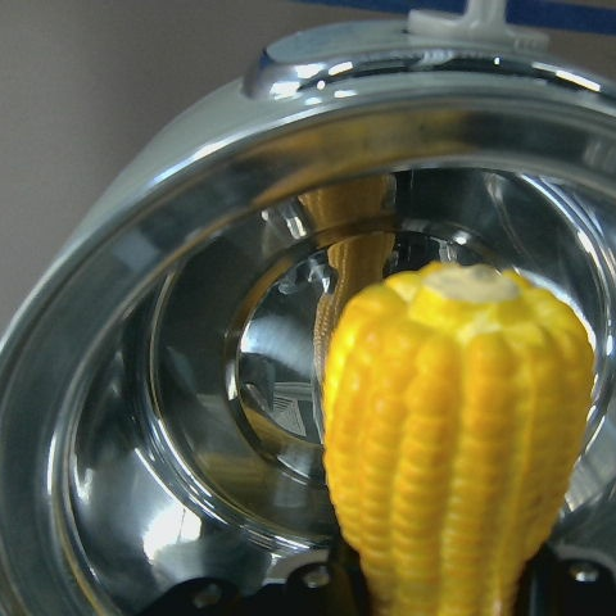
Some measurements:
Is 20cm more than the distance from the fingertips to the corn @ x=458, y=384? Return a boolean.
True
